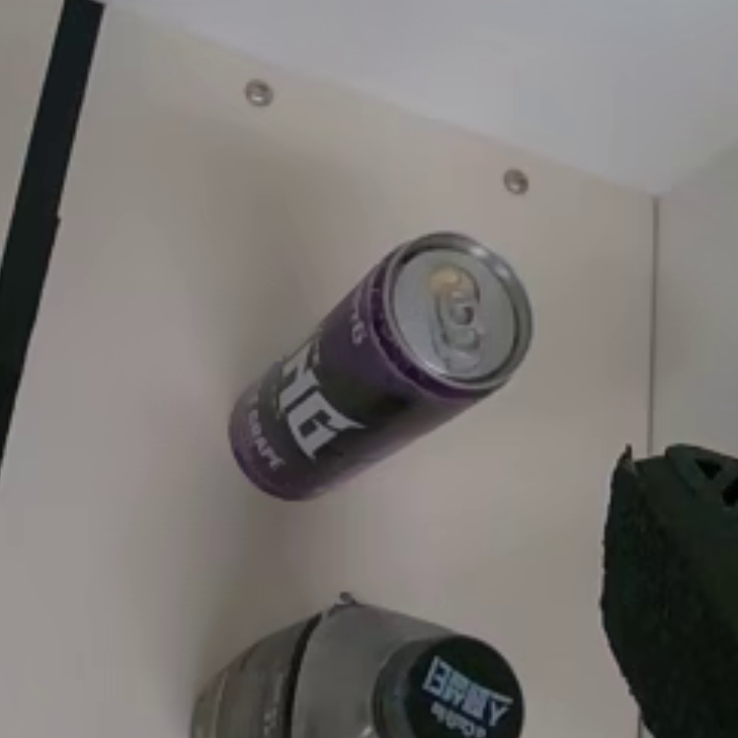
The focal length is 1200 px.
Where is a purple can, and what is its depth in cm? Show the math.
Pixel: (426, 335)
Opposite edges: (329, 313), (429, 431)
Size in the image = √((429 - 329)² + (431 - 313)²) = 155 px
Physical size ≈ 5.2 cm
Distance = focal length × physical size / size in the image = 1200 × 5.2 / 155 = 40.3 cm
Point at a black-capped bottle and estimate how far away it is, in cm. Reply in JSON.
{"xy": [365, 715], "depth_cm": 34.1}
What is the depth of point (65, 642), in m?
0.46
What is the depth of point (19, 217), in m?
0.51
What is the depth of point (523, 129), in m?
0.60
